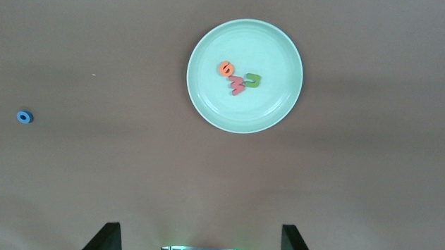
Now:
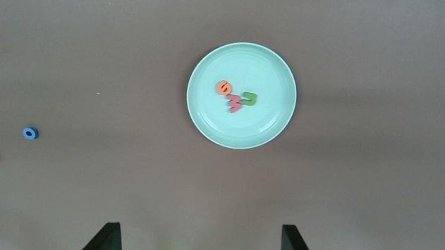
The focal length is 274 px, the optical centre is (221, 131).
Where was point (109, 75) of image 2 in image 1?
[105, 55]
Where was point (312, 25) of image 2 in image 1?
[320, 0]
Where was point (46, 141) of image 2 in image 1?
[42, 125]
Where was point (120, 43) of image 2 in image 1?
[116, 20]
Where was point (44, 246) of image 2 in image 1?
[44, 232]
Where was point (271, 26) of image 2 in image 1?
[277, 1]
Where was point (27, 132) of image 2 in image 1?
[22, 116]
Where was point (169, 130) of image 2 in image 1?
[169, 114]
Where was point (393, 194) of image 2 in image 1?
[401, 181]
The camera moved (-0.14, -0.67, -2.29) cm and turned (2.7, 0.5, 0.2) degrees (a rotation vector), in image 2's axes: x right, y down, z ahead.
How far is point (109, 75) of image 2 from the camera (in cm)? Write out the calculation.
Same point in image 1: (105, 55)
Lens distortion: small
Without the rotation = (105, 55) rotated by (-2.7, -0.5, -0.2) degrees = (103, 69)
Disparity in x = 103 - 109 = -6 px, too small to triangulate
Depth ≈ 50.8 cm
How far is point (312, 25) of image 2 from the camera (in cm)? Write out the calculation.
Same point in image 1: (320, 0)
Lens distortion: small
Without the rotation = (320, 0) rotated by (-2.7, -0.5, -0.2) degrees = (315, 16)
Disparity in y = 16 - 25 = -9 px, too small to triangulate
Depth ≈ 47.0 cm
